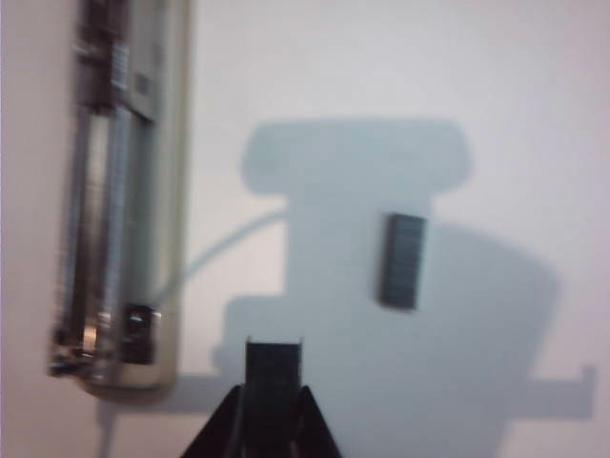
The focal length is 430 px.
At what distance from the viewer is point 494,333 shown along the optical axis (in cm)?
16.2

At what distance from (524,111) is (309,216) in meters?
0.09

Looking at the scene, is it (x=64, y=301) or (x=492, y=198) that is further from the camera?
(x=492, y=198)

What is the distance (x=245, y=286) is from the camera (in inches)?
6.49

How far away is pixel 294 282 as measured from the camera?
16.4 centimetres

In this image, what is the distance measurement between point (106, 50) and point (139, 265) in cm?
7.1

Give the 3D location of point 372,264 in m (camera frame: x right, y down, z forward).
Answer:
(0.023, 0.014, 0.163)

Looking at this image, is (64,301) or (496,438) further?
(496,438)

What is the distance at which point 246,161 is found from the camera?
0.539 ft

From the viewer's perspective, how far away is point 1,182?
0.546ft

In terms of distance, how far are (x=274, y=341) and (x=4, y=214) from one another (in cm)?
11.5

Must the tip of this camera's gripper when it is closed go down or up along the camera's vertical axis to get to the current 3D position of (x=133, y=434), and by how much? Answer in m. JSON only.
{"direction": "down", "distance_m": 0.042}

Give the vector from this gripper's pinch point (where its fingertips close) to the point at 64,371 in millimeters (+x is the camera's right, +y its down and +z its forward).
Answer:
(-64, 5, 33)

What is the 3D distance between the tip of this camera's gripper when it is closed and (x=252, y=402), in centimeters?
0.4

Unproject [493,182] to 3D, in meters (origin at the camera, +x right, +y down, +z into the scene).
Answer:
(0.068, -0.017, 0.162)

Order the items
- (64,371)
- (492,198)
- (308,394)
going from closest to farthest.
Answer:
(308,394), (64,371), (492,198)

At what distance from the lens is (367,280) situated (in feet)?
0.54

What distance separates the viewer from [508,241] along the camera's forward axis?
0.16 m

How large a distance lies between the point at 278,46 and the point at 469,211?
9.4cm

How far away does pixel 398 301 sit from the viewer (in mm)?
159

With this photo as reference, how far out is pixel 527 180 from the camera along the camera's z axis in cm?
16.2

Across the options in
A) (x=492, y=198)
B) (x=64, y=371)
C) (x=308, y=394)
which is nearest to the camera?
(x=308, y=394)

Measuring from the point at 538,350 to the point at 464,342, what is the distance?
1.07 inches

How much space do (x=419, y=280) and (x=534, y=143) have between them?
6.6 centimetres

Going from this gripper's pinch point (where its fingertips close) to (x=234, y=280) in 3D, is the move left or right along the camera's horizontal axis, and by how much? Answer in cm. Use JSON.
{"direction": "left", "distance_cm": 2.0}

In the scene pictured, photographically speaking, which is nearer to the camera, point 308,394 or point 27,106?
point 308,394

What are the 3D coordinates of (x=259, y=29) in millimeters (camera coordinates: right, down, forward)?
(-19, -74, 163)
